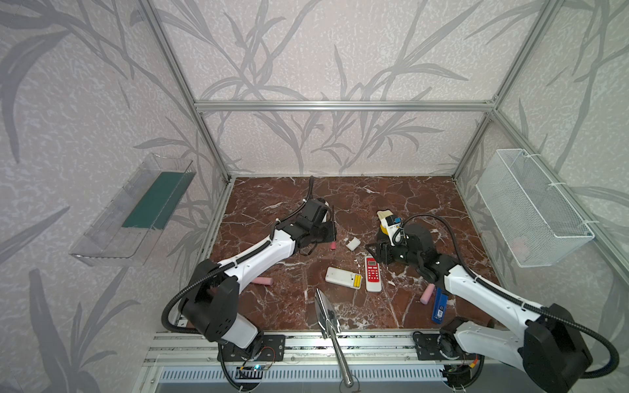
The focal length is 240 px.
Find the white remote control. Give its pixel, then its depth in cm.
(353, 244), 100.2 cm
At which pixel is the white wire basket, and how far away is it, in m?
(536, 220), 0.653 m
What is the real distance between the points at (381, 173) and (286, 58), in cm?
71.2
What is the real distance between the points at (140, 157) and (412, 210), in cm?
105.0
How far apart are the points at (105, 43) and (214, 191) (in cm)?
68.6
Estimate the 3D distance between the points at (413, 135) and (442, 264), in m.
0.691
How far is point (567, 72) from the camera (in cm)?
70.2
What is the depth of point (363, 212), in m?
1.110
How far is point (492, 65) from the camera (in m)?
0.879
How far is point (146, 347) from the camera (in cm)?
75.1
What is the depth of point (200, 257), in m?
1.011
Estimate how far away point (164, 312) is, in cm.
40.8
